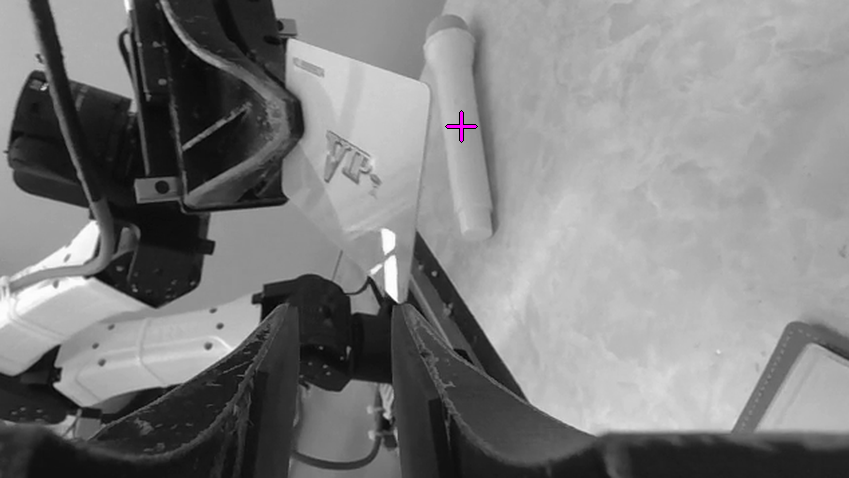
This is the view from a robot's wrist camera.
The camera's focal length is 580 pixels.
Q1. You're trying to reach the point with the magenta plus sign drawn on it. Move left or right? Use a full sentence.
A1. In this image, the point with the magenta plus sign drawn on it sits on the gripper's right.

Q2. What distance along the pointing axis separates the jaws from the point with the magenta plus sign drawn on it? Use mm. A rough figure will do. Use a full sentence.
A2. The approach depth from the fingertips to the point with the magenta plus sign drawn on it is about 317 mm.

